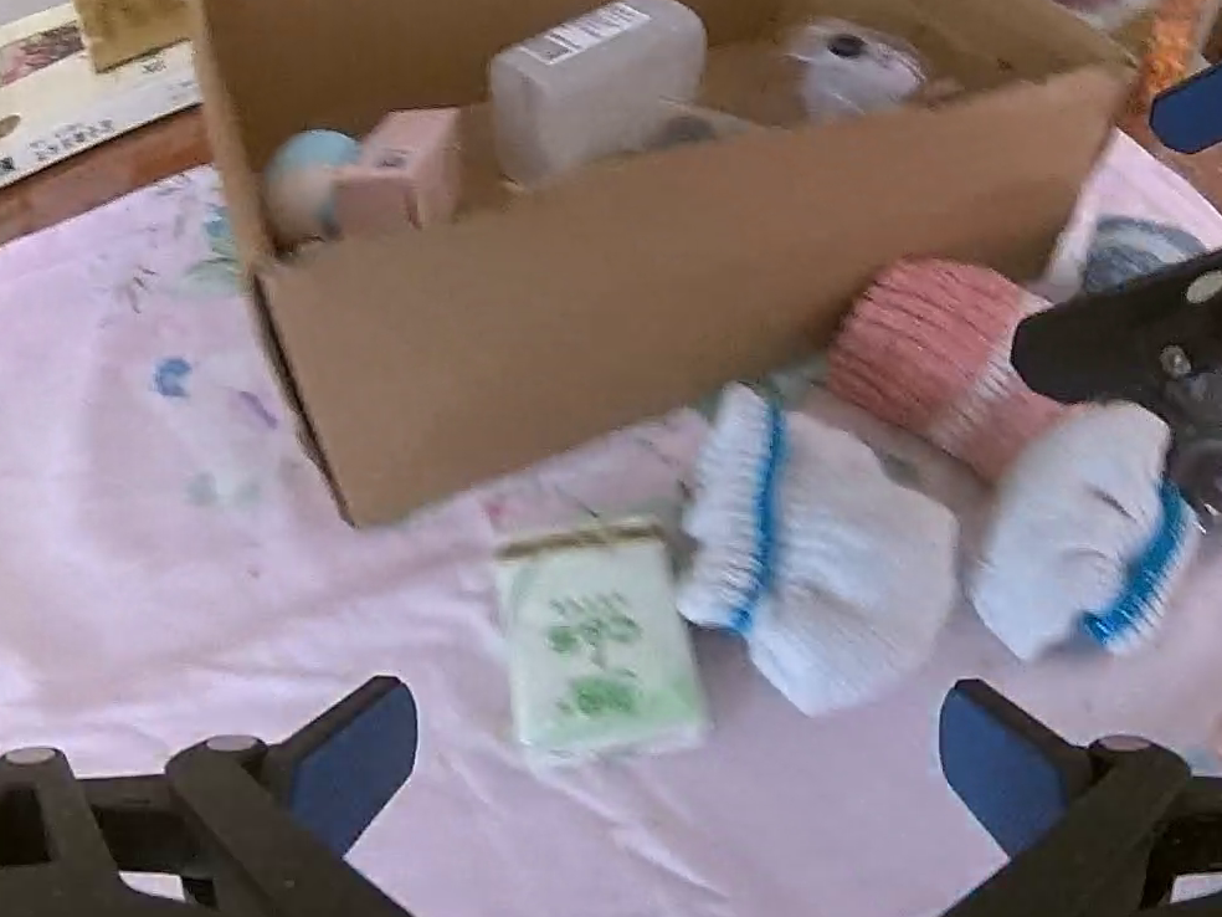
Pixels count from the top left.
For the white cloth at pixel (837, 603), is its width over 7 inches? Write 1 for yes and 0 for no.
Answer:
0
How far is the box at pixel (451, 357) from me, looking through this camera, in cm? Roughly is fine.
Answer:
That's 23 centimeters.
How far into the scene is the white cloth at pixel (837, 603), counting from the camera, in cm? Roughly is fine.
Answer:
Estimated at 22 centimeters.
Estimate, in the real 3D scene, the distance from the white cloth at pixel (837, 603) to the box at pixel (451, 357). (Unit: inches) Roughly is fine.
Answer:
I get 4 inches.
